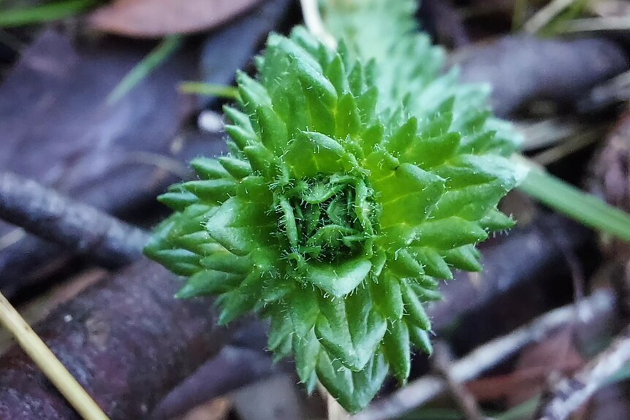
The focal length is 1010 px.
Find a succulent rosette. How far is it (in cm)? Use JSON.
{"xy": [338, 212], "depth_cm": 6.2}
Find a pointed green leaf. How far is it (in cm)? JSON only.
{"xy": [337, 275], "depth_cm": 6.0}
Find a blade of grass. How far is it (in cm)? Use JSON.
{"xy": [145, 67], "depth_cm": 9.5}
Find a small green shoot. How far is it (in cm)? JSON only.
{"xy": [209, 90], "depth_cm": 9.2}
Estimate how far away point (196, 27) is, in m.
0.09
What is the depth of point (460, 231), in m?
0.06
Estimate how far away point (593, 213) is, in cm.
8.4
